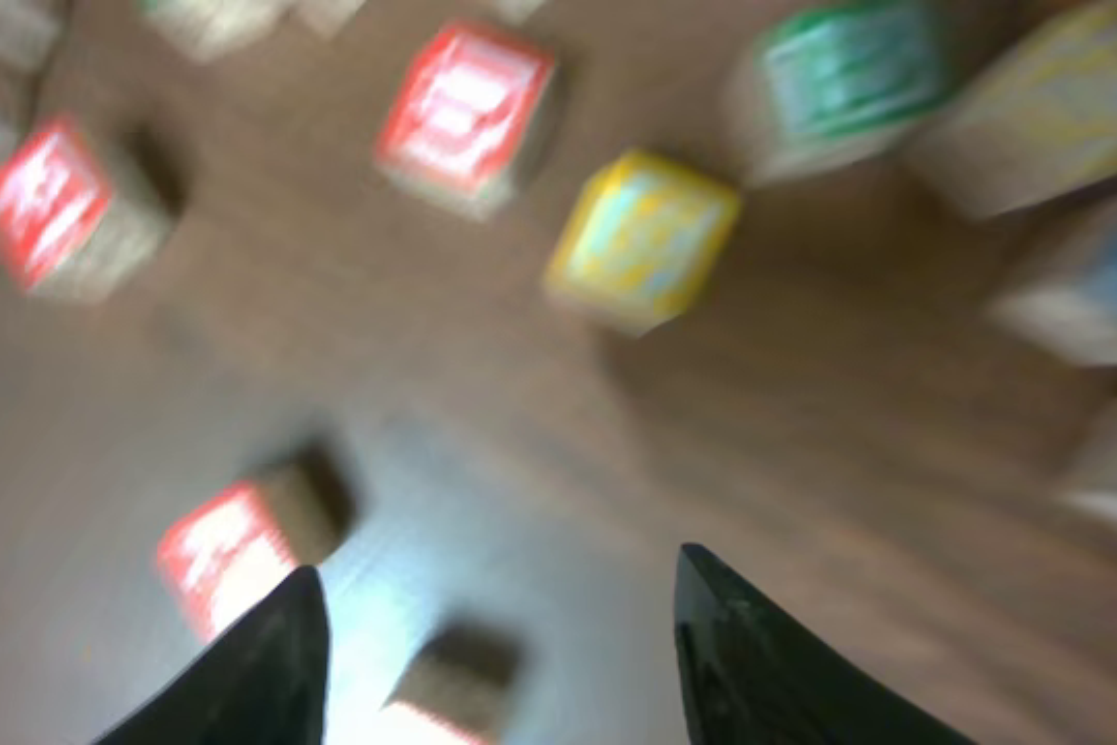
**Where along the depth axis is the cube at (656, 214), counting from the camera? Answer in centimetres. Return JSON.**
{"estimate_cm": 15.4}

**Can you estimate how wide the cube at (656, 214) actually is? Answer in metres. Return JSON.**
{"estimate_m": 0.033}

